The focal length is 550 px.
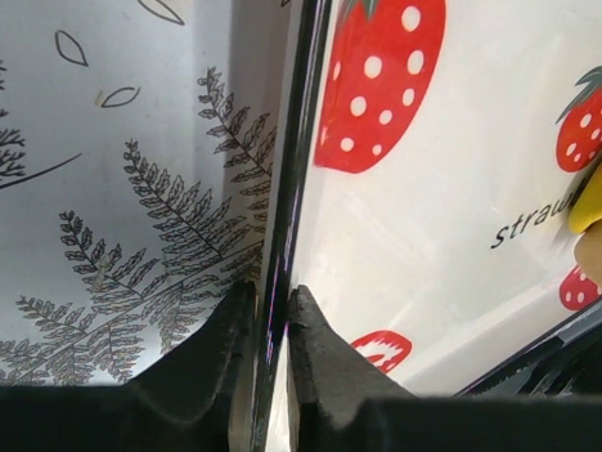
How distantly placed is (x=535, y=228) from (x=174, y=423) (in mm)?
237

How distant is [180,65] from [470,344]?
0.248 metres

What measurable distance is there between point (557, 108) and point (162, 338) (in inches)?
5.82

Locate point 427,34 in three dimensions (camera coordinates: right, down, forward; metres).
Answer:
(0.029, -0.044, 0.128)

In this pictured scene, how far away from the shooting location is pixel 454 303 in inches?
9.66

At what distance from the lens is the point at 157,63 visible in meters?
0.094

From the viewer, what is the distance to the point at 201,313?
144mm

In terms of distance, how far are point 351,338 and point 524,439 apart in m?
0.173

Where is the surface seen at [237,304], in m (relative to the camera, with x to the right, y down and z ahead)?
(-0.014, 0.017, 0.121)

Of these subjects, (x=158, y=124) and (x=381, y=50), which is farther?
(x=381, y=50)

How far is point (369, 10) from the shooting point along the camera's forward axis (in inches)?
4.43

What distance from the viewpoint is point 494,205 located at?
0.208 meters

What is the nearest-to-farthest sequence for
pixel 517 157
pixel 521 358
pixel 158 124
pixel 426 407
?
1. pixel 426 407
2. pixel 158 124
3. pixel 517 157
4. pixel 521 358

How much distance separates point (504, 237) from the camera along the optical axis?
0.767 ft

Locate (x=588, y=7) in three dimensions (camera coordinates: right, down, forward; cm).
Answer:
(8.3, -6.3, 16.2)

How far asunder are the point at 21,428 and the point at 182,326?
11.2 cm

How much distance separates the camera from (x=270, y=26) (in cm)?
10.3

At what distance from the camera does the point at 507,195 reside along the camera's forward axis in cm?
20.8

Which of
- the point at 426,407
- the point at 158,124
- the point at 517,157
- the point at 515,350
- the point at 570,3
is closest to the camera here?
the point at 426,407

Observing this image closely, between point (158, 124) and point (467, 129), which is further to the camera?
point (467, 129)

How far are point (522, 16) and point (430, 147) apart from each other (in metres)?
0.041

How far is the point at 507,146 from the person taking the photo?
0.607 ft
